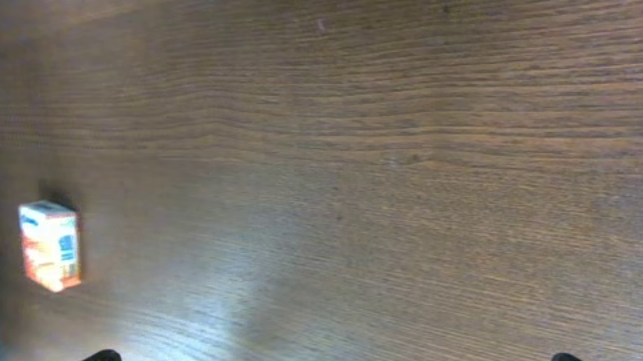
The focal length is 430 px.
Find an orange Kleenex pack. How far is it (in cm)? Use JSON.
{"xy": [48, 220], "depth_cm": 38.8}
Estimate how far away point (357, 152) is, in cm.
23.3
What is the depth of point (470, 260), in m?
0.209
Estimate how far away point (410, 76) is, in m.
0.209
